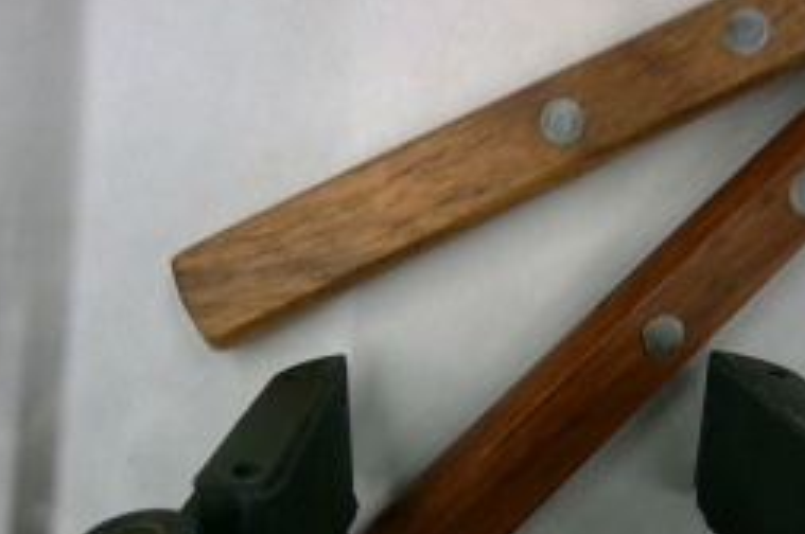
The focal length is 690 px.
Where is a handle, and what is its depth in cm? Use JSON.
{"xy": [539, 433], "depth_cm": 9.7}
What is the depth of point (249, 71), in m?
0.110
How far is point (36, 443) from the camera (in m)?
0.114
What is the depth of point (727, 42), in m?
0.093
